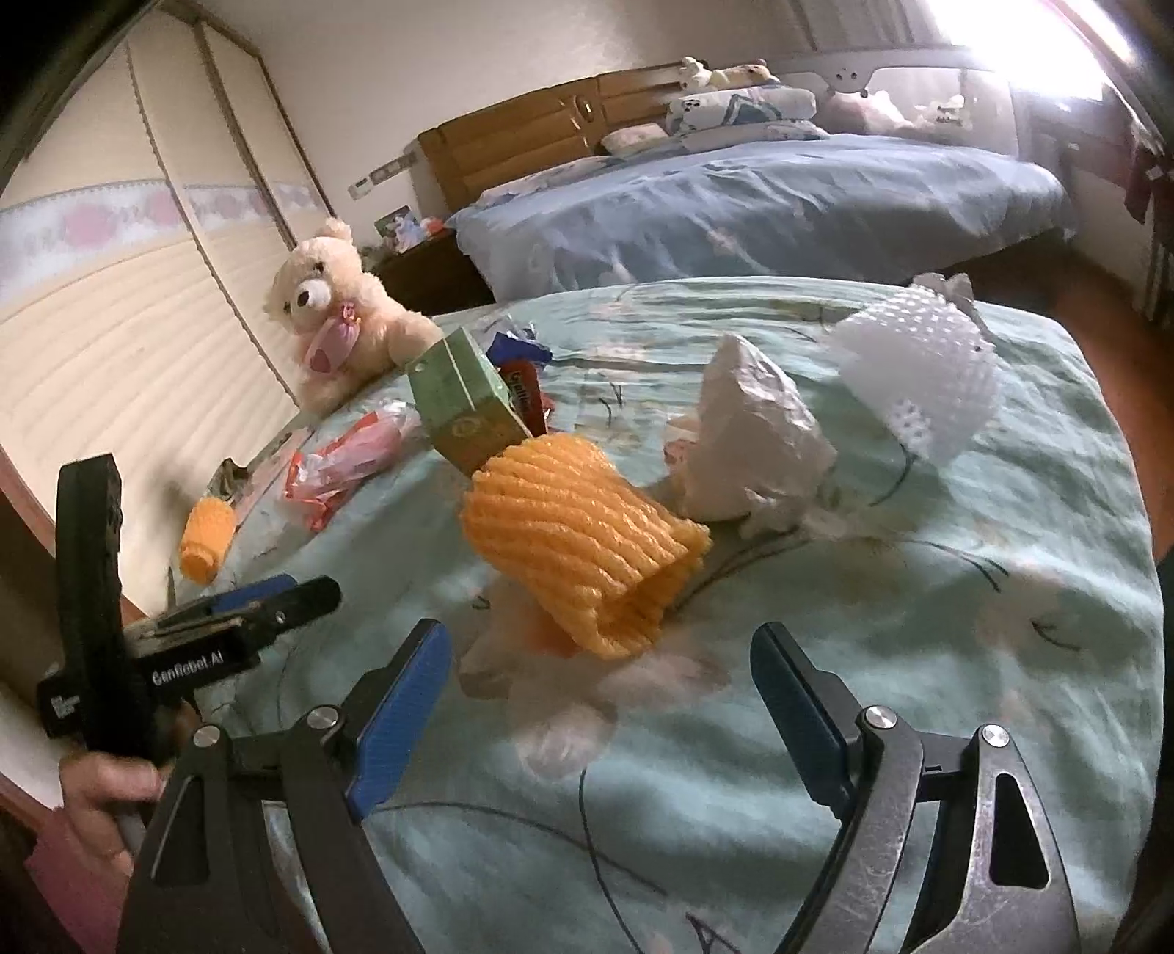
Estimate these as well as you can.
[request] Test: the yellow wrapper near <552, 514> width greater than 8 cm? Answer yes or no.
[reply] no
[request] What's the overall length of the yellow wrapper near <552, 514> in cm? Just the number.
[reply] 8.0
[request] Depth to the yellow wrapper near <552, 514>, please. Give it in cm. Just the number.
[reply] 13.9
